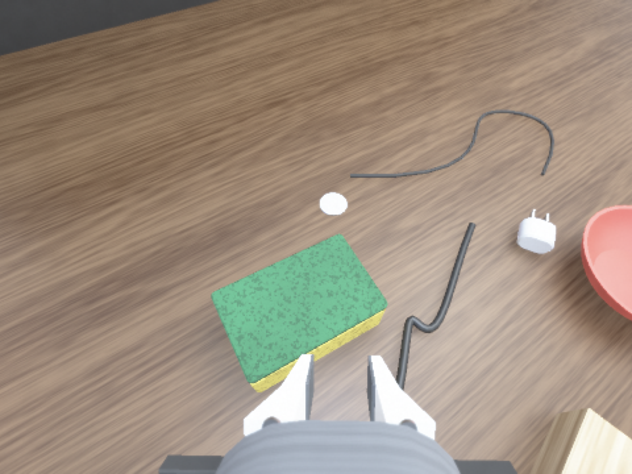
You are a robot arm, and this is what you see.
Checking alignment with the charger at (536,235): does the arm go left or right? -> right
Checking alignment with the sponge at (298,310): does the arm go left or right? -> left
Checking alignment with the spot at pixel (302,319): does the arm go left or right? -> left
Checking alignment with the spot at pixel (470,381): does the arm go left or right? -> right
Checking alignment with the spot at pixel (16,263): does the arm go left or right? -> left
